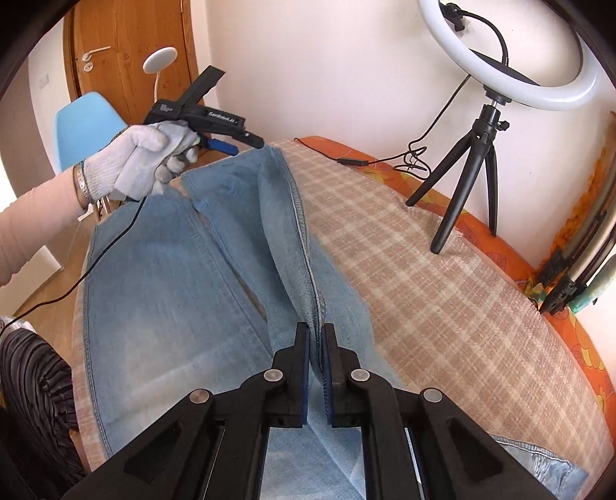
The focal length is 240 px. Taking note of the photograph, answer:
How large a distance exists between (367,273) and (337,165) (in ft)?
0.883

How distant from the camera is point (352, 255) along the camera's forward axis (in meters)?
0.271

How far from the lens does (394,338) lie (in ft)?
0.666

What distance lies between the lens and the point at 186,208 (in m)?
0.350

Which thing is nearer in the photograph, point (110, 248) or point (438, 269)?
point (438, 269)

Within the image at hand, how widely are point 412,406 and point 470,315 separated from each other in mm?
203

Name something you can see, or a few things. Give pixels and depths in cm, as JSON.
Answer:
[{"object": "checked blanket", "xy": [443, 292], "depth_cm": 23.2}]

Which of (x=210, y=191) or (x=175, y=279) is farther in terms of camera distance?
(x=210, y=191)

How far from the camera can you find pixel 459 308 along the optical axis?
0.716ft

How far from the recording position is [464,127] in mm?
265

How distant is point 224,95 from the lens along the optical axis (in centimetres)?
112.2

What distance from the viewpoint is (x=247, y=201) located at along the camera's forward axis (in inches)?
13.21

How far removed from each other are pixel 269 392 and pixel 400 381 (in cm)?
15.0

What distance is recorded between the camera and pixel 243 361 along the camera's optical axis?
0.612 ft

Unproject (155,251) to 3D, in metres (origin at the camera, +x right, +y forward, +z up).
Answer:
(-0.220, 0.284, 0.020)

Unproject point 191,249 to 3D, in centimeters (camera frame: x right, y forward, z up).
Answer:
(-15.7, 28.3, 2.2)

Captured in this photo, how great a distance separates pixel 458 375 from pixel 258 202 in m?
0.332

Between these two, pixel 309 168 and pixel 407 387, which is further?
pixel 309 168
